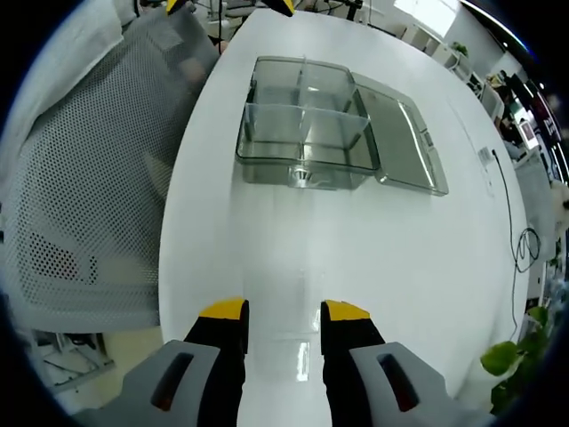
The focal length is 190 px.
1. What's nearer the camera in this picture, the point at [236, 233] or the point at [395, 101]?
point at [236, 233]
2. How far from the point at [270, 161] is the point at [236, 233]? Report lengths in mm.
71
3. In this picture, how far from the camera is the point at [405, 240]? Report lengths in mm.
175
4. How far does the camera sit from the point at [246, 208]? Report lengths in mm.
169
5. Estimate how far from the lens the point at [270, 161] is. Report lengths in mm.
130
6. please estimate depth for the point at [139, 187]
Report lengths in mm.
148
7. What depth does the camera see the point at [300, 346] at? Report lengths in mm.
140
